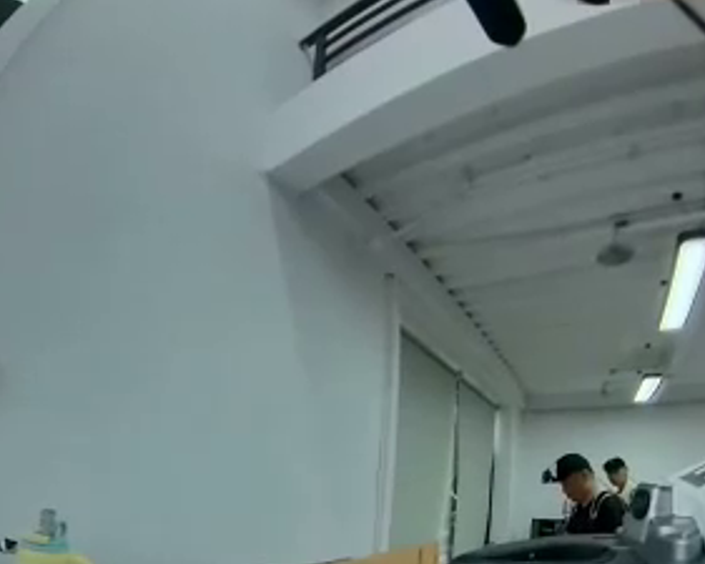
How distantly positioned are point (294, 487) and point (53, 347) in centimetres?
105.5

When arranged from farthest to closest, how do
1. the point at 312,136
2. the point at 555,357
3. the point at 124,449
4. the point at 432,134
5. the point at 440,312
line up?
1. the point at 555,357
2. the point at 440,312
3. the point at 432,134
4. the point at 312,136
5. the point at 124,449

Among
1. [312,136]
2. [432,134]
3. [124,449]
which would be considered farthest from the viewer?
[432,134]

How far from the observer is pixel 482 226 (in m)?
2.371

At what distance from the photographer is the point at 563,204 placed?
6.929 ft

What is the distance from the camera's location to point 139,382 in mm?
942

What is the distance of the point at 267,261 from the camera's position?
155.5 centimetres

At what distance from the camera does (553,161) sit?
1.880 meters

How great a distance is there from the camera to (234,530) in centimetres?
104.9

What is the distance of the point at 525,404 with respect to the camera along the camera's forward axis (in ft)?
16.111

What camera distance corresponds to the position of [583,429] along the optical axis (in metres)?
4.418

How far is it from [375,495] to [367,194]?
5.413 ft

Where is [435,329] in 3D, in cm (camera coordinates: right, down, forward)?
(66.8, 36.5, 309.7)

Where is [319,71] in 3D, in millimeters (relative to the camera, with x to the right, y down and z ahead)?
(-144, -1237, 2210)

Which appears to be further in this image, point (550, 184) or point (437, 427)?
point (437, 427)

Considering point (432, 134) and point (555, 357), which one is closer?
point (432, 134)

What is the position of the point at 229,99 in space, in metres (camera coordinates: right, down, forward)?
(-0.508, -0.848, 1.652)

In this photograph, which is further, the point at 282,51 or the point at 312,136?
the point at 282,51

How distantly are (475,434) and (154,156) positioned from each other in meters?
4.167

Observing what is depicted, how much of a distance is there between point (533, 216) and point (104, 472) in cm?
240.5

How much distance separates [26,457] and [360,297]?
1749mm

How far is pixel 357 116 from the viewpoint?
155.9 cm

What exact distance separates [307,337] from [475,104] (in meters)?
1.151
